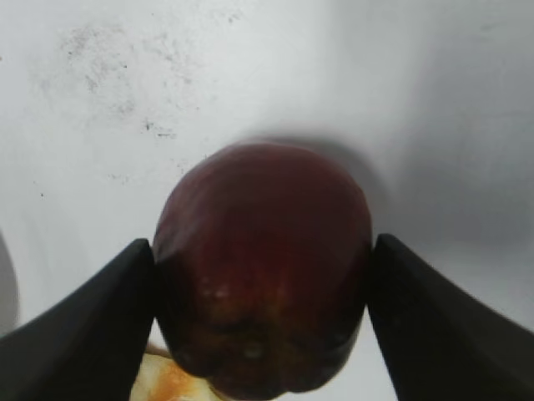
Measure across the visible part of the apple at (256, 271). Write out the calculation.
Physical span ≈ 5.7 cm
Opposite edges: (159, 271), (367, 271)
Span in pixels = 367 - 159 = 208 px
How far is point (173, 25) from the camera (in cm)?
14.8
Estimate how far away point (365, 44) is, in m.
0.14
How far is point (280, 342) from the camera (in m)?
0.10
